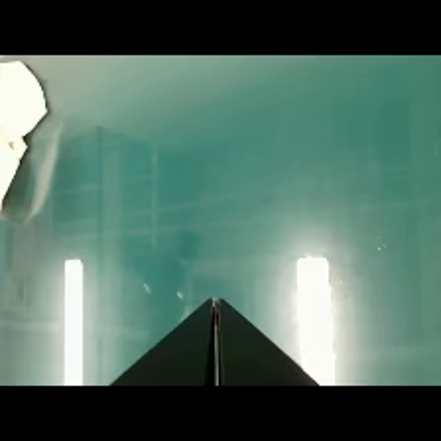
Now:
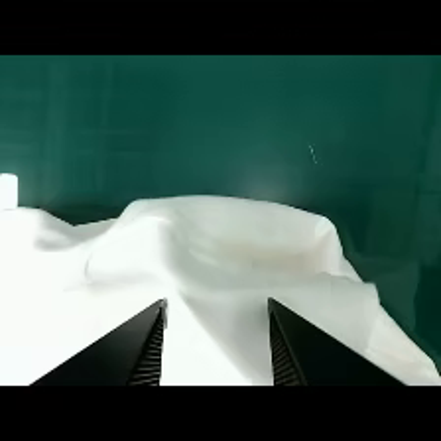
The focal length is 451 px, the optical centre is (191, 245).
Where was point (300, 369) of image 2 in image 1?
on the gripper
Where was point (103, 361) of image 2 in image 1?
on the gripper
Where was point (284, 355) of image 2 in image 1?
on the gripper
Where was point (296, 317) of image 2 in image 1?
on the gripper
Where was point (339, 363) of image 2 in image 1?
on the gripper
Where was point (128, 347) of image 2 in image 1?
on the gripper
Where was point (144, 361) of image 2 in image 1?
on the gripper
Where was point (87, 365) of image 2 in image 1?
on the gripper
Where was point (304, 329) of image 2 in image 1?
on the gripper
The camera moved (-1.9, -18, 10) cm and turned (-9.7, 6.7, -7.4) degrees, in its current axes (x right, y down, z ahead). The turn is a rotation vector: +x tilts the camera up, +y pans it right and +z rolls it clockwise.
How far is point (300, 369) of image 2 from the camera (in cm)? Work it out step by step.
Match in image 1: it moves with the camera, so can't triangulate
Depth ≈ 12.6 cm
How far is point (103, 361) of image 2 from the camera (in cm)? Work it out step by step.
Match in image 1: it moves with the camera, so can't triangulate
Depth ≈ 11.4 cm
